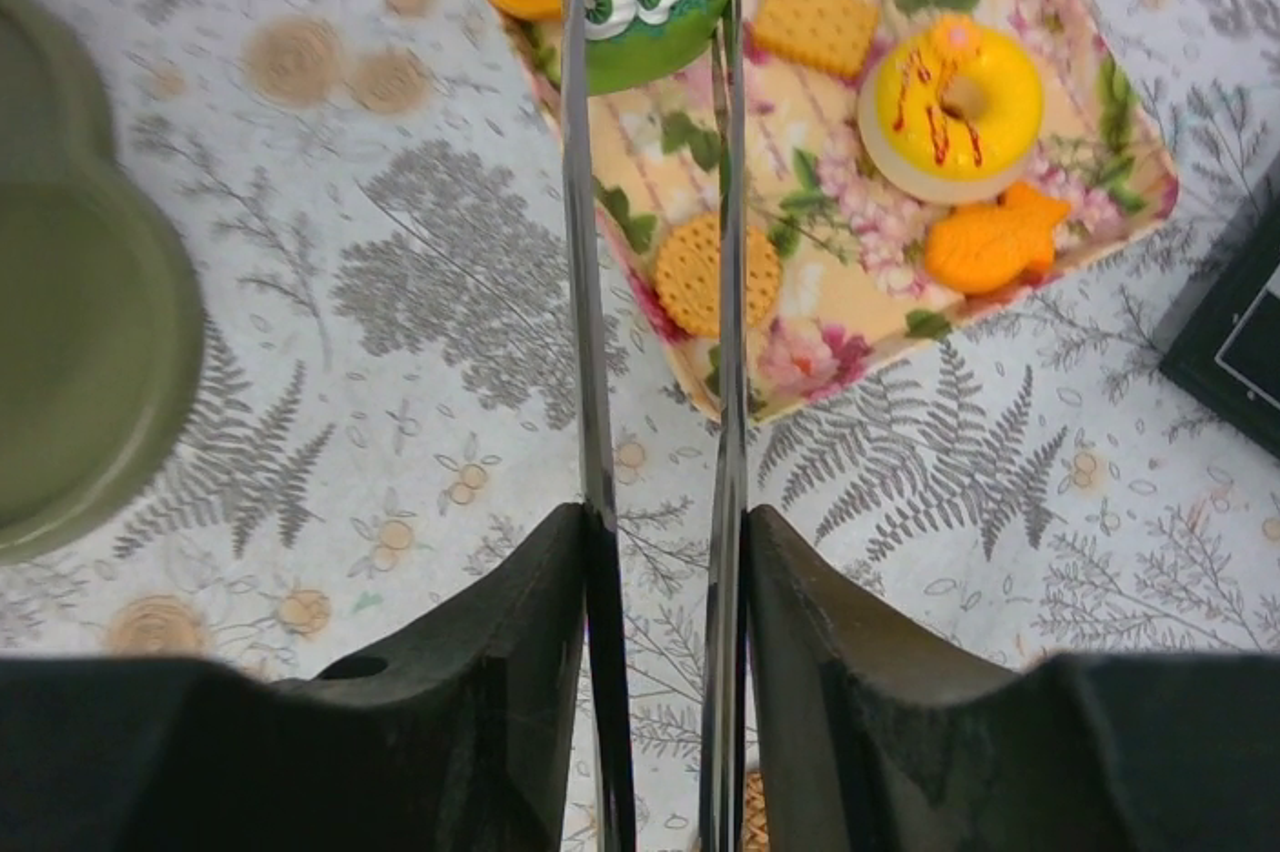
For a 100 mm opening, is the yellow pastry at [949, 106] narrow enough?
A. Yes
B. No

A. Yes

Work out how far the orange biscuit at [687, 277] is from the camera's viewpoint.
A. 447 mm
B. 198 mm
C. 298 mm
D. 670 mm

C. 298 mm

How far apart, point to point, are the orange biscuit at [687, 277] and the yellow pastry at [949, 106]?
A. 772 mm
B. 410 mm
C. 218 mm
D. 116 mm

D. 116 mm

